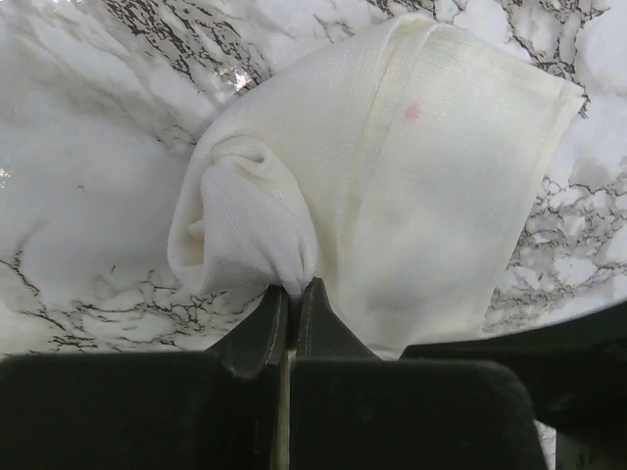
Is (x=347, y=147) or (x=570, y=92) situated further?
(x=570, y=92)

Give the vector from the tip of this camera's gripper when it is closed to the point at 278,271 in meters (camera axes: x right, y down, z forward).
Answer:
(-0.006, -0.008, -0.019)

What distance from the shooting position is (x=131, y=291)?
0.477 feet

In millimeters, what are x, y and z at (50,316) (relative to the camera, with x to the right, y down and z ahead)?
(-95, 27, 135)

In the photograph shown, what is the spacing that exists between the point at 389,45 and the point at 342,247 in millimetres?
87

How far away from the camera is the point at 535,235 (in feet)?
0.86

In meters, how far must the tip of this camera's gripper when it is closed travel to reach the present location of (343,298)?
0.05

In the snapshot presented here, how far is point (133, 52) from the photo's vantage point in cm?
11.6

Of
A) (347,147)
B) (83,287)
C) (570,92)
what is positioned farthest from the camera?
(570,92)

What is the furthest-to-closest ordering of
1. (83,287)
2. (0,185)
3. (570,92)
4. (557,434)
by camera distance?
(570,92) → (557,434) → (83,287) → (0,185)

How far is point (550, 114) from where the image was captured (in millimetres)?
214

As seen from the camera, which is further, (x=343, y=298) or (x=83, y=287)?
(x=343, y=298)

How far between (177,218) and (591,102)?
0.823 ft

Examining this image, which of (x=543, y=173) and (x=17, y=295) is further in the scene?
(x=543, y=173)

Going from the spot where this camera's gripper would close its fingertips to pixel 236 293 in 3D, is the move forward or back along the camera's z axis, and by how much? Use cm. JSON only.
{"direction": "forward", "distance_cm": 1.9}

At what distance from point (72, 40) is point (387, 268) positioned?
0.522 feet

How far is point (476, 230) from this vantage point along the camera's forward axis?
225 mm

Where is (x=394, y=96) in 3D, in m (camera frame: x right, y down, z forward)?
(0.033, -0.060, 0.160)

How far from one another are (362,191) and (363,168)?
1.1 cm

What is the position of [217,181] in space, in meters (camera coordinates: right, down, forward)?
(-0.032, -0.019, 0.125)

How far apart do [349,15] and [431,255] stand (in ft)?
0.42

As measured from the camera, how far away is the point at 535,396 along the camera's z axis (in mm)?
168

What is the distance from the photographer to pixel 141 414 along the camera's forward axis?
0.03 m

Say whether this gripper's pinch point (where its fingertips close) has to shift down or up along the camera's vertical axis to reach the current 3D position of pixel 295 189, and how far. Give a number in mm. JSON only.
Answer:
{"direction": "up", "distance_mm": 37}

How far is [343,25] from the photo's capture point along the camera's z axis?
0.14 metres

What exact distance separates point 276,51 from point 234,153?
4.0 centimetres

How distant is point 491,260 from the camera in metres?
0.24
